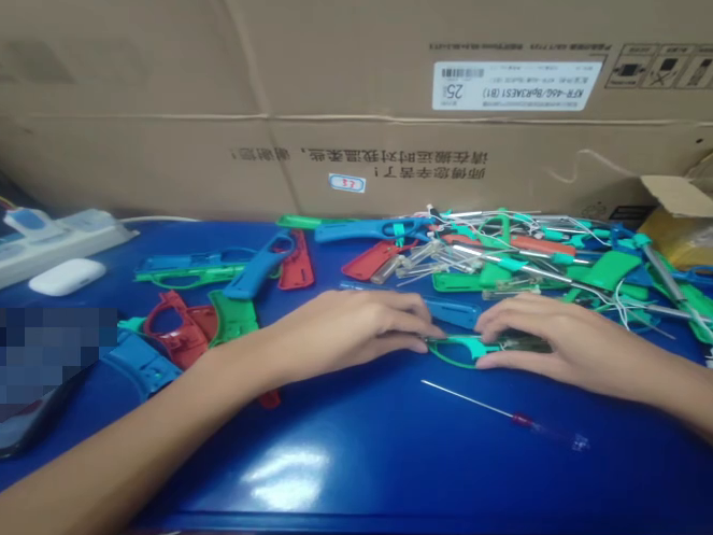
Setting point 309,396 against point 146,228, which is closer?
point 309,396

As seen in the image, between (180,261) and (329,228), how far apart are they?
6.99 inches

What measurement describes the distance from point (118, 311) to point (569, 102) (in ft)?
1.656

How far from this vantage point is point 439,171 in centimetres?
39.2

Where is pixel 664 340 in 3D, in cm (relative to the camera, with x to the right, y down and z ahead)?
(28.5, 8.9, 27.4)

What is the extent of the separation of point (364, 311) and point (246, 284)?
176 millimetres

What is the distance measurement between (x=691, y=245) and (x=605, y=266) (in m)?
0.100

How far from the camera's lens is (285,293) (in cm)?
38.4

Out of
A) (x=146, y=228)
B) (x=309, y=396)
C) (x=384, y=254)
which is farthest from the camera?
(x=146, y=228)

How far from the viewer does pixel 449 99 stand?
319mm

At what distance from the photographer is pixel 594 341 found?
0.204 meters

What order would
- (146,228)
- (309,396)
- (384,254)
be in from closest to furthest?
(309,396)
(384,254)
(146,228)

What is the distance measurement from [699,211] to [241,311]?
46.7cm

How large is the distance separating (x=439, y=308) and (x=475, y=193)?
0.663 ft

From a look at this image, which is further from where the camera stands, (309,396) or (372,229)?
(372,229)

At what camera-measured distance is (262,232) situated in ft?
1.539

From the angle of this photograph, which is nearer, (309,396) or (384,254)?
(309,396)

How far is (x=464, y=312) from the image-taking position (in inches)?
12.74

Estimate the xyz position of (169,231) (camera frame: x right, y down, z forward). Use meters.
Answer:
(-0.239, -0.062, 0.504)

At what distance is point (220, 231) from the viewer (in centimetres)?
48.8

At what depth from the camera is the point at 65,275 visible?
425mm

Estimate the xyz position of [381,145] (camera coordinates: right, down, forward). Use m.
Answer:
(0.029, -0.174, 0.378)

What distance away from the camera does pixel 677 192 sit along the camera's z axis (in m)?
0.308
